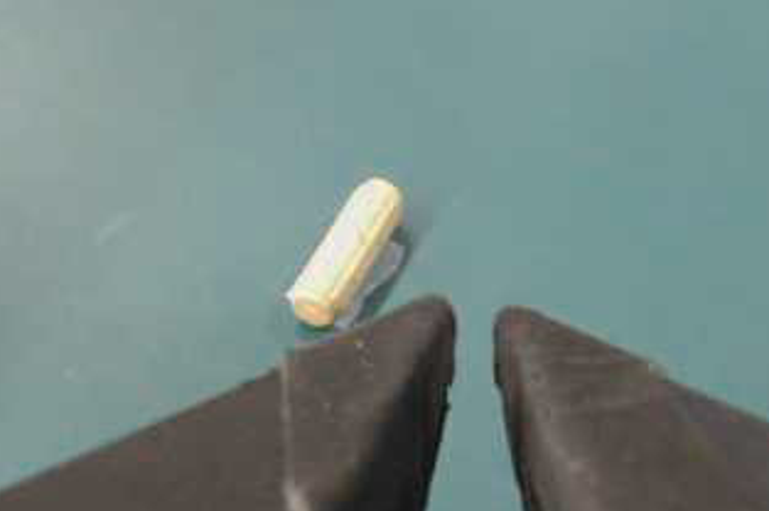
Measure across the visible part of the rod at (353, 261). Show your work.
Real size ≈ 1.3 cm
Edges: (321, 240), (391, 285)
Size in the image = sqrt((391 - 321)^2 + (285 - 240)^2) = 83 px
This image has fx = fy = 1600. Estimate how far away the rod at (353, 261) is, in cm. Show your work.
Depth = focal length * real size / size in the image = 1600 * 1.3 / 83 = 25.1 cm
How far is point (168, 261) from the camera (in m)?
0.231
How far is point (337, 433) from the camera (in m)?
0.110
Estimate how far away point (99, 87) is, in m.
0.246
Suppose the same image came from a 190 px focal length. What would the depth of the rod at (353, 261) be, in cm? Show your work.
Depth = focal length * real size / size in the image = 190 * 1.3 / 83 = 3.0 cm
